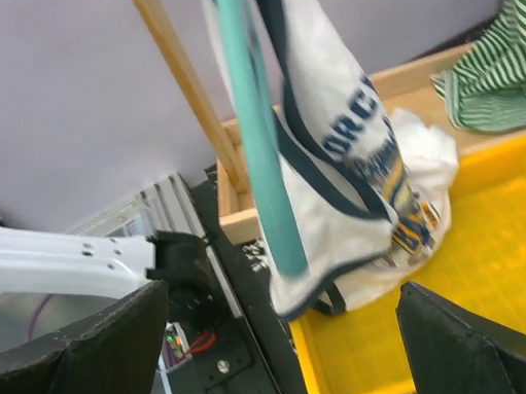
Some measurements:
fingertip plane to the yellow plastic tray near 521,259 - 21 centimeters
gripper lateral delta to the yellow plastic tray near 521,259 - right by 29 centimeters
